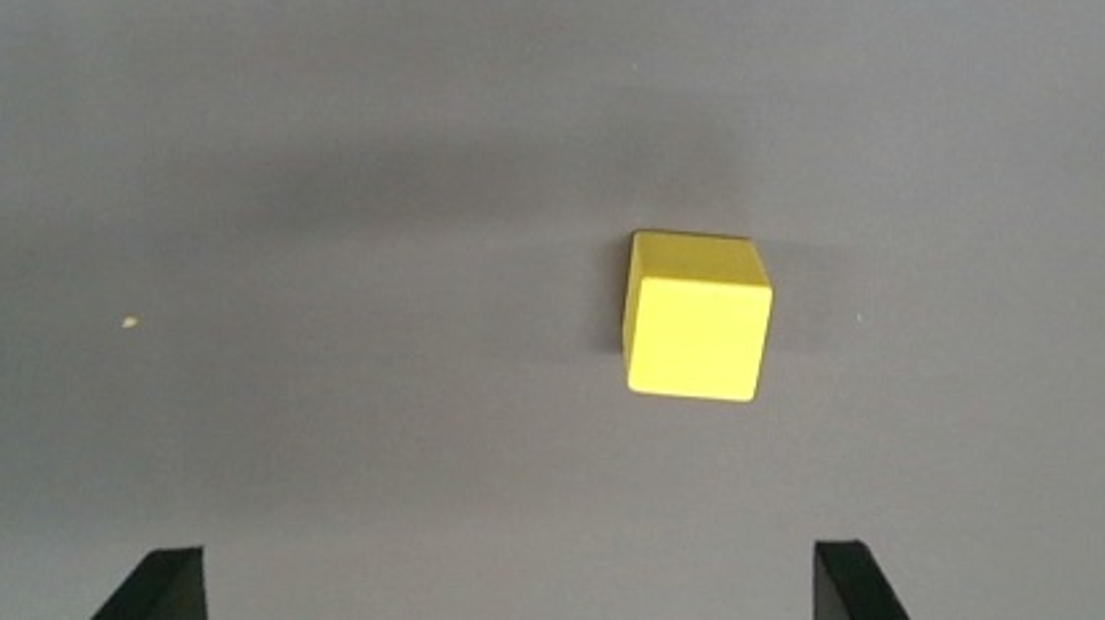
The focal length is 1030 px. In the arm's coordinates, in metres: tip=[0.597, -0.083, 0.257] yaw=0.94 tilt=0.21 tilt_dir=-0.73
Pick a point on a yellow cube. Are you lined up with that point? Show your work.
Yellow cube: at (698, 296)
Spot straight below the gripper: (557, 127)
Offset right in the picture ≈ 0.053 m
Offset up in the picture ≈ -0.052 m
Picture right, in the arm's axes = (cos(yaw), sin(yaw)) = (cos(0.94), sin(0.94)) = (0.590, 0.808)
Picture up, in the arm's axes = (-sin(yaw), cos(yaw)) = (-0.808, 0.590)
Move = offset right * picture right + offset up * picture up = 0.053 * (0.590, 0.808) + (-0.052) * (-0.808, 0.590) = (0.073, 0.012) m
New position = tip + move = (0.597, -0.083) + (0.073, 0.012) = (0.670, -0.071) m
Distance to move = sqrt(0.073^2 + 0.012^2) = 0.074 m
Lined up (within 0.02 m)? 0.074 >= 0.02, so no
